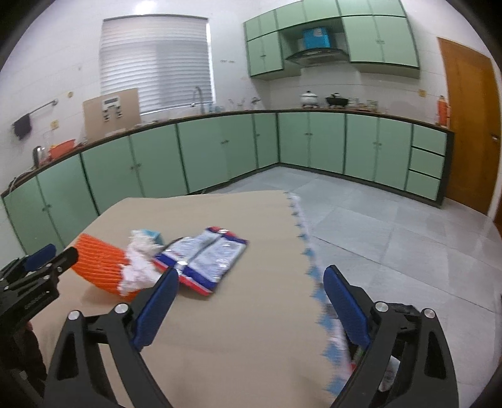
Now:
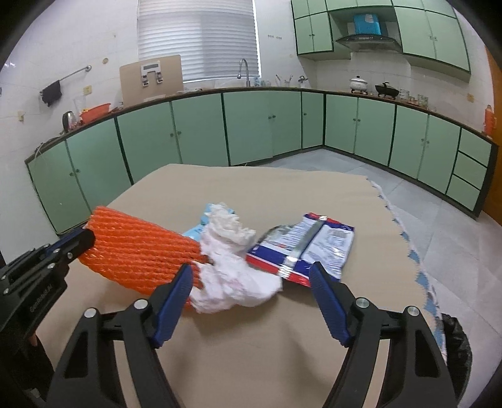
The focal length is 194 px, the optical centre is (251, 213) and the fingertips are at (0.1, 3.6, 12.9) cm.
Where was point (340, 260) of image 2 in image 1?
[222, 268]
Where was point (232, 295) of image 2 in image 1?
[139, 279]
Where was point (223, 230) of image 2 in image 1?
[139, 245]
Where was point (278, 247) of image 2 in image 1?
[174, 255]
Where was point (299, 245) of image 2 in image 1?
[190, 254]
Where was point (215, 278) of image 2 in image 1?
[130, 272]
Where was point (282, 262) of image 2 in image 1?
[174, 266]
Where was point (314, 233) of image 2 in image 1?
[207, 244]
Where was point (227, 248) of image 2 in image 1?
[141, 256]
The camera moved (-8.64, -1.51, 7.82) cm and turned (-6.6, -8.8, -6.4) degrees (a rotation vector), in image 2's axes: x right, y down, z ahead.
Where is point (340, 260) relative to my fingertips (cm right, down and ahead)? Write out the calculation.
In image 1: (222, 268)
Lens distortion: too large to triangulate
Depth by eye: about 17.3 cm
Right of the camera: about 8.9 cm
Down from the camera: about 4.7 cm
Offset = (right, down, depth) - fingertips = (8.9, 4.7, 17.3) - (0.1, 3.6, 12.9) = (8.8, 1.1, 4.4) cm
Would closing now pinch that exact spot? no
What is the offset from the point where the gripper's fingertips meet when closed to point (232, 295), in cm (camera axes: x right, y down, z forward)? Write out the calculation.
In image 1: (139, 279)
Lens distortion: too large to triangulate
Depth by eye: about 13.3 cm
Right of the camera: about -1.4 cm
Down from the camera: about 6.0 cm
Offset = (right, down, depth) - fingertips = (-1.4, 6.0, 13.3) - (0.1, 3.6, 12.9) = (-1.5, 2.4, 0.4) cm
Would closing now pinch that exact spot? no
